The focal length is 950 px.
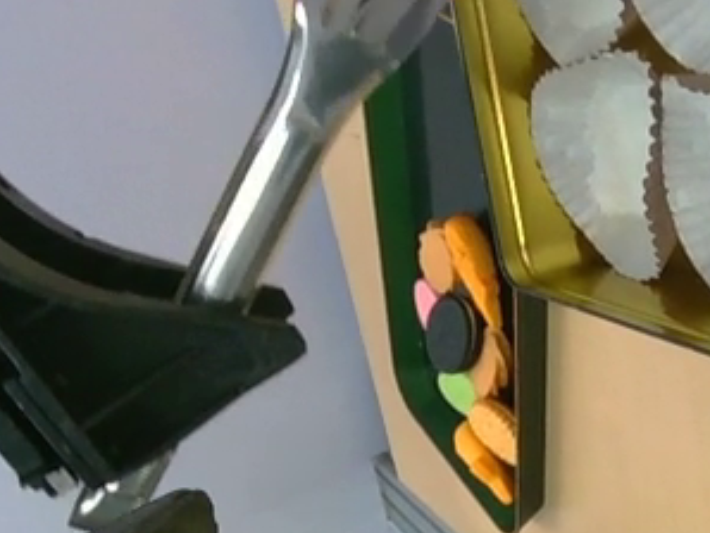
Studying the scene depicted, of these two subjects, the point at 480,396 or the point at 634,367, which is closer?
the point at 634,367

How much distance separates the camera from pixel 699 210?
12.31 inches

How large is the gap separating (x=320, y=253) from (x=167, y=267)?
0.500m

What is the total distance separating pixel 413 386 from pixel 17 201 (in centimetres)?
37.5

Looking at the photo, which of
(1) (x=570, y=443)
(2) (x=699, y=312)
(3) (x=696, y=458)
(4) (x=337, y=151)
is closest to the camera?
(2) (x=699, y=312)

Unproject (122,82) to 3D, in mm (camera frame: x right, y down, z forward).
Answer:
(-175, -140, 791)

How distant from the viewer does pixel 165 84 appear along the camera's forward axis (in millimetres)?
802

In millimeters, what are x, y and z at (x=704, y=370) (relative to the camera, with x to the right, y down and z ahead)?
(140, 41, 363)

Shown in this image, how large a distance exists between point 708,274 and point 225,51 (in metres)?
0.579

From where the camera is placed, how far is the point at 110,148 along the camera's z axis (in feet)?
2.615

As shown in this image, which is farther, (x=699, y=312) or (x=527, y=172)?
(x=527, y=172)

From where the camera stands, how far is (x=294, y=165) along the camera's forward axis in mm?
316

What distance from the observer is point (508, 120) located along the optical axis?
0.380 metres

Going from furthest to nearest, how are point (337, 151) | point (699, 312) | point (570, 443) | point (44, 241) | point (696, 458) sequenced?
point (337, 151), point (570, 443), point (696, 458), point (44, 241), point (699, 312)

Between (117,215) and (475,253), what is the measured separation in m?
0.396

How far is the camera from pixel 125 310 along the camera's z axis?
32.2 centimetres

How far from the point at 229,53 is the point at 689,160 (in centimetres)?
56.1

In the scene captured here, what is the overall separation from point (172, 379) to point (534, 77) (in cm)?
18.1

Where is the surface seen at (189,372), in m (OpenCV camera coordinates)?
(-0.056, 0.037, 0.335)

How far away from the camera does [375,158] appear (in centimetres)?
59.6

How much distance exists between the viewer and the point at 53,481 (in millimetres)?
322

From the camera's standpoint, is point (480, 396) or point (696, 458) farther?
point (480, 396)

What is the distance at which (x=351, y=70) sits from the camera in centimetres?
30.1
